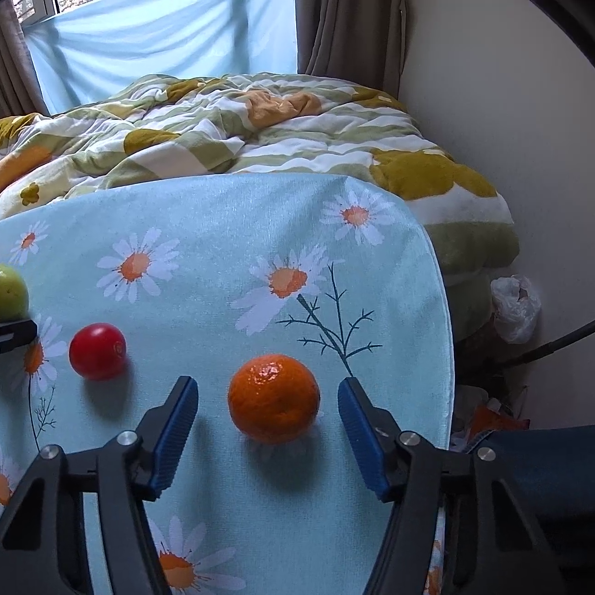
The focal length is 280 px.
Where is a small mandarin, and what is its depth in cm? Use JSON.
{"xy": [273, 398], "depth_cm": 10.1}
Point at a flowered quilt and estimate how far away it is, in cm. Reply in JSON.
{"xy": [219, 128], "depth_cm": 50.6}
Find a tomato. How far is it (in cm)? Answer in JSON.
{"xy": [98, 351], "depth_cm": 11.8}
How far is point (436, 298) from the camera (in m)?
0.120
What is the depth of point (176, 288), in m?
0.160
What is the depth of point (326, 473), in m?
0.112
